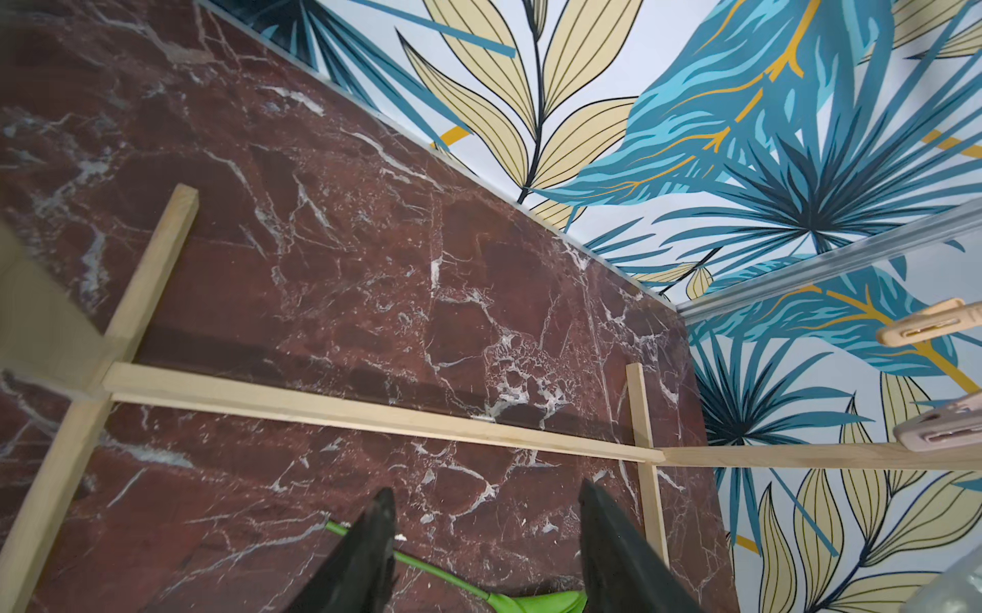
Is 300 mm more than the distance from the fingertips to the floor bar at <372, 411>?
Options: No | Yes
Yes
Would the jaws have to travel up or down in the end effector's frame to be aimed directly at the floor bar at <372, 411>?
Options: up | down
down
